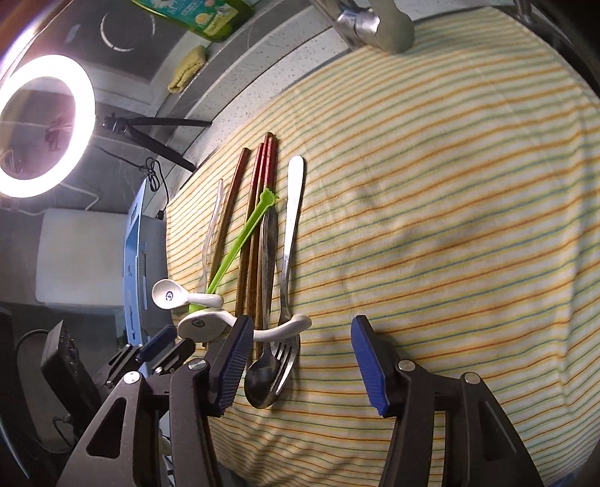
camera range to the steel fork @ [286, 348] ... 16.3 cm
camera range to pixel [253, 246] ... 18.8 cm
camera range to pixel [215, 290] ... 21.8 cm
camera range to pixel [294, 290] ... 16.1 cm
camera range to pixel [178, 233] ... 29.4 cm
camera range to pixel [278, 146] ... 18.5 cm
